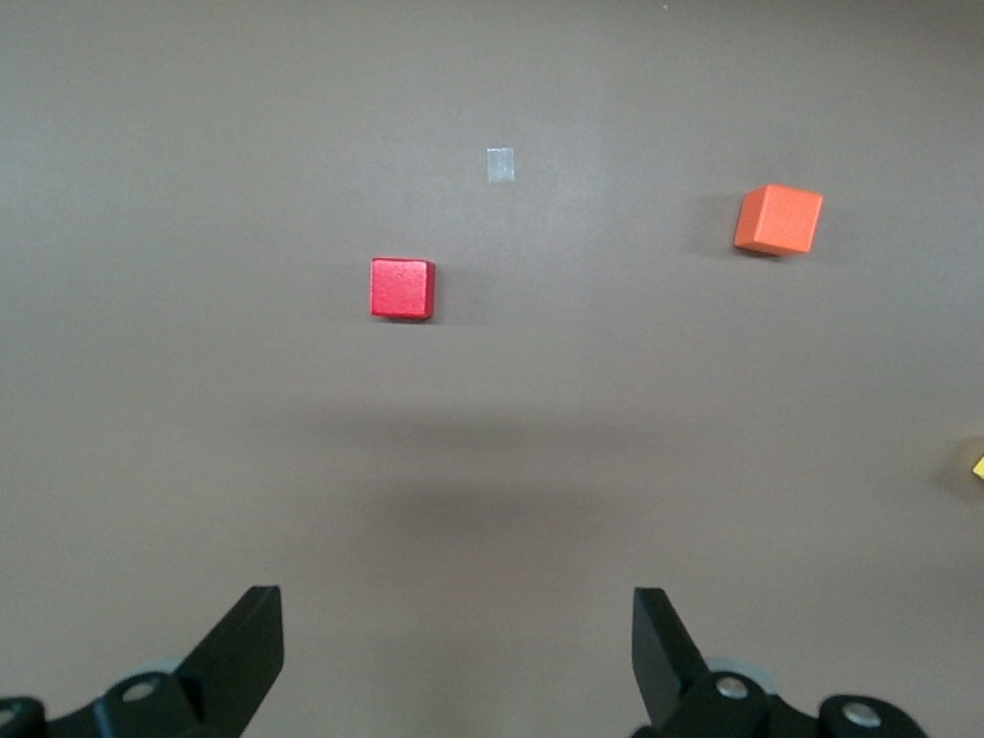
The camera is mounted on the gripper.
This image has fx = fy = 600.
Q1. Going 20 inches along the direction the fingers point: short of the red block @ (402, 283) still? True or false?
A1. False

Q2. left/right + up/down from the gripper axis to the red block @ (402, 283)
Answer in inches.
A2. 2.8 left, 4.3 up

